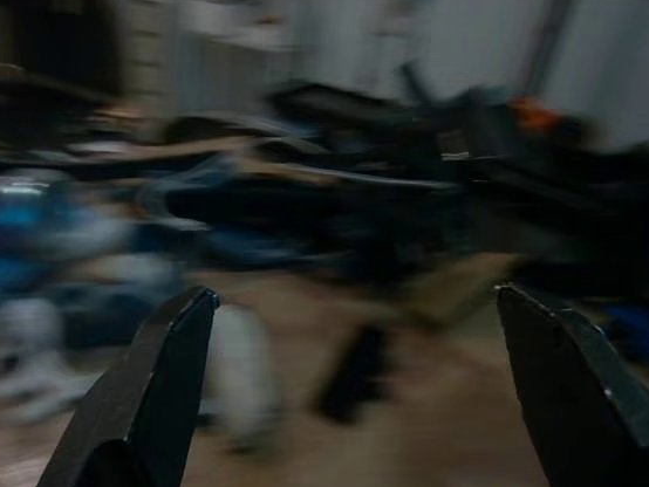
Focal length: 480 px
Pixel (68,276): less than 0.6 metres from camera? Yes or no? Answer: Yes
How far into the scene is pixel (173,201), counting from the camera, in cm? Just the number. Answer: 37.7
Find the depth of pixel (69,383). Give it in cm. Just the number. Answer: 25.0
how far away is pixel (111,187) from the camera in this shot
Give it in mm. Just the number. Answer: 462
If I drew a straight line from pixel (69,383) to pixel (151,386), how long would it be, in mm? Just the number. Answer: 213
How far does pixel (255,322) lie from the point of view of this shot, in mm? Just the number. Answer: 328
